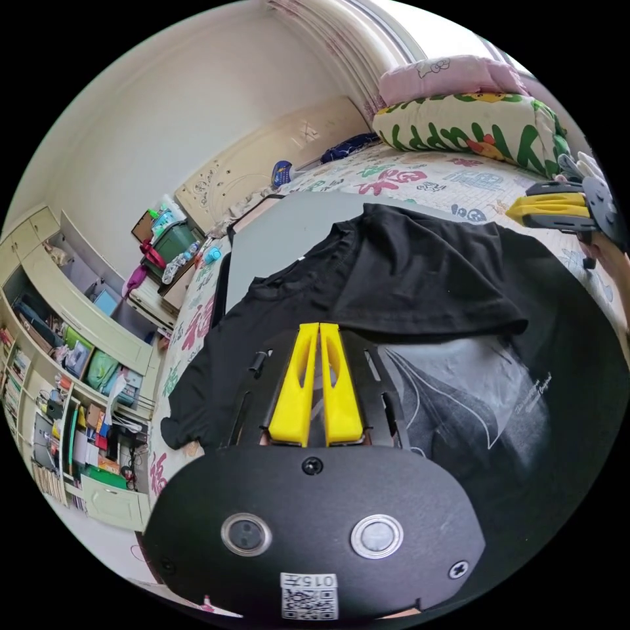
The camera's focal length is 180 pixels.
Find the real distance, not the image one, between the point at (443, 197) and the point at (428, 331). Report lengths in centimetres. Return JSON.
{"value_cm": 41.8}

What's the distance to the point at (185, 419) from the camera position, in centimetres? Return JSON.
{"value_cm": 32.0}

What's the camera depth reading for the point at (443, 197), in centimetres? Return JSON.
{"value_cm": 35.0}

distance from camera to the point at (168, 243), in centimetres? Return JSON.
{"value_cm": 152.8}

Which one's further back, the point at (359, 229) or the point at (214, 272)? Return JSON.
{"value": "point at (214, 272)"}

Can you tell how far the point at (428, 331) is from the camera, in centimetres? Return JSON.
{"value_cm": 19.5}

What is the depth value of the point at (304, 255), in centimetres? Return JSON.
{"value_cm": 44.3}

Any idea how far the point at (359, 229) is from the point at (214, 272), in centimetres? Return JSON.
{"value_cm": 83.4}

